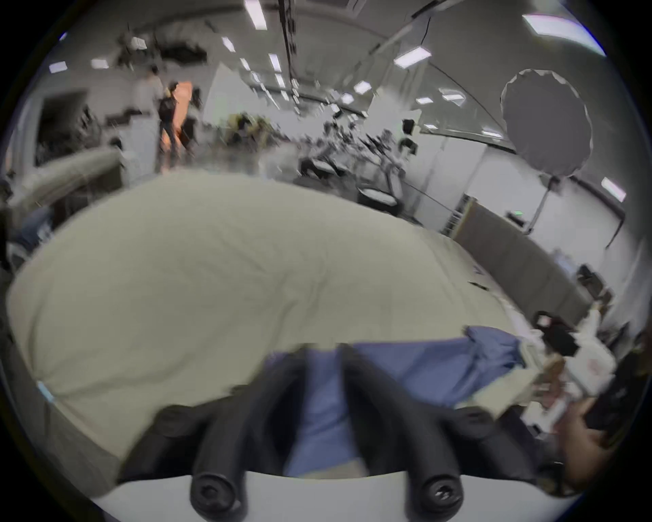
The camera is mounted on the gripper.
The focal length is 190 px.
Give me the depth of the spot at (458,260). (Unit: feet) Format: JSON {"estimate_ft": 2.6}
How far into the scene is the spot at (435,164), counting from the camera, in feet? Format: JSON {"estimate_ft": 9.6}
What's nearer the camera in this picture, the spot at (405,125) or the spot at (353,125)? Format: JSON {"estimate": "spot at (405,125)"}
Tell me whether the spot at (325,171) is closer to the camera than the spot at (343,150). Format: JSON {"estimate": true}
